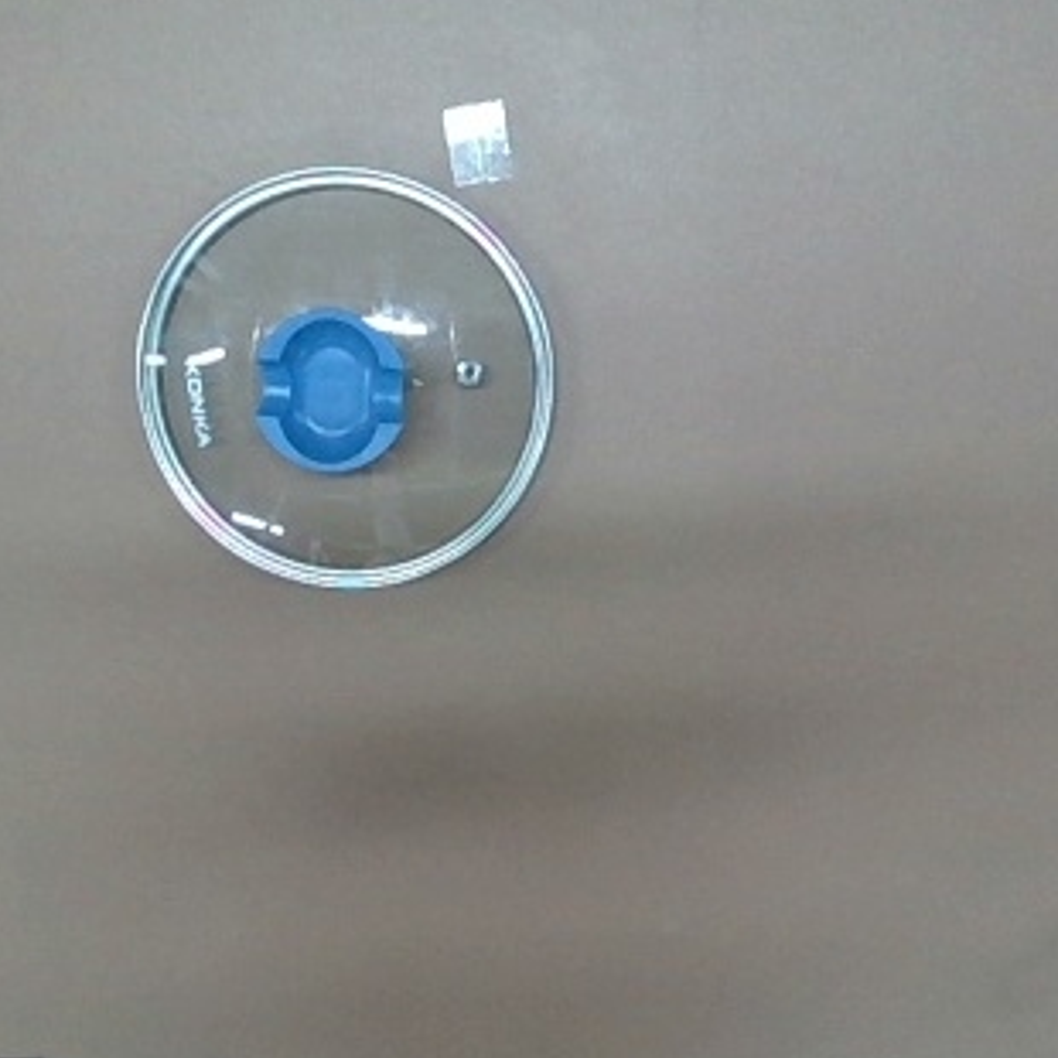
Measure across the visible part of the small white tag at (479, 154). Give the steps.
True size ≈ 3.3 cm
Endpoints: (471, 103), (485, 187)
Size in the image = √((485 - 471)² + (187 - 103)²) = 85 px
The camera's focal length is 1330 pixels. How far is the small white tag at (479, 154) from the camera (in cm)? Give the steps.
Depth = focal length · true size / size in the image = 1330 · 3.3 / 85 = 51.6 cm
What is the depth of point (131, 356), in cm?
54.3
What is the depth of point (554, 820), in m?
0.590
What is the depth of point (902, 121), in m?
0.521
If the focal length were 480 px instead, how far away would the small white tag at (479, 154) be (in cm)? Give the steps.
Depth = focal length · true size / size in the image = 480 · 3.3 / 85 = 18.6 cm
